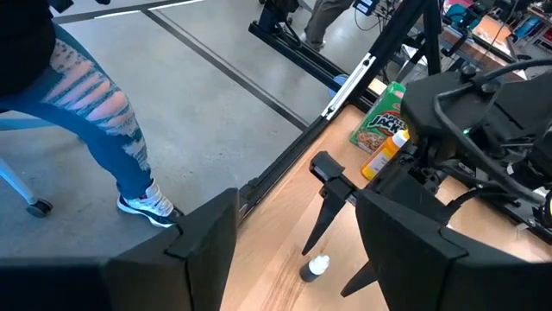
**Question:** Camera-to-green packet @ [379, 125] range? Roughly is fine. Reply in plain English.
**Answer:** 0.5 metres from the camera.

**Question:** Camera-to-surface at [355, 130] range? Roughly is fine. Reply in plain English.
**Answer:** 0.5 metres from the camera.

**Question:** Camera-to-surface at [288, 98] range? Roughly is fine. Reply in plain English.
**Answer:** 2.0 metres from the camera.

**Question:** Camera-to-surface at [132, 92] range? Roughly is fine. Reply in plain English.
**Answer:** 1.6 metres from the camera.

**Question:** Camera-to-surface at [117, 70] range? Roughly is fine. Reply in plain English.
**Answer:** 1.6 metres from the camera.

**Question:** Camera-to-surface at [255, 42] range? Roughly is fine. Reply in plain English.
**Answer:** 2.4 metres from the camera.

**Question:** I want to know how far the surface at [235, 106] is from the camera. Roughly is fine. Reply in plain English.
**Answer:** The camera is 1.8 metres from the surface at [235, 106].

